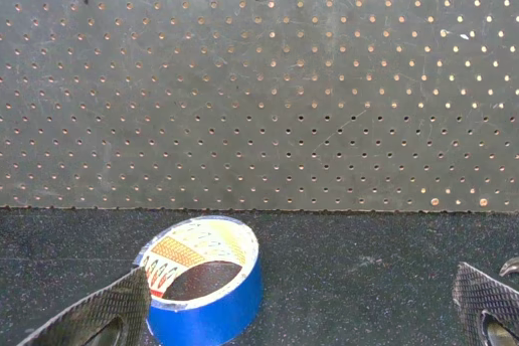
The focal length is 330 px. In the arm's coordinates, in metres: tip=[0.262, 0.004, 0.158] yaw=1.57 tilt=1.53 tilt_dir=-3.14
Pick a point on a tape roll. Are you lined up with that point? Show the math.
Tape roll: pixel (200, 276)
Going straight down, the gripper lands: below the image
Gap right in the image ≈ -0.093 m
Gap up in the image ≈ 0.127 m
Image right, in the arm's axes = (cos(yaw), sin(yaw)) = (cos(1.57), sin(1.57)) = (0.001, 1.000)
Image up, in the arm's axes = (-sin(yaw), cos(yaw)) = (-1.000, 0.001)
Move = gap right × image right + gap up × image up = -0.093 × (0.001, 1.000) + 0.127 × (-1.000, 0.001) = (-0.127, -0.093) m
Target = tip + move = (0.262, 0.004) + (-0.127, -0.093) = (0.135, -0.089) m
Length of the move = √((-0.127)² + (-0.093)²) = 0.157 m
Lined up (within 0.02 m)? 0.157 ≥ 0.02, so no
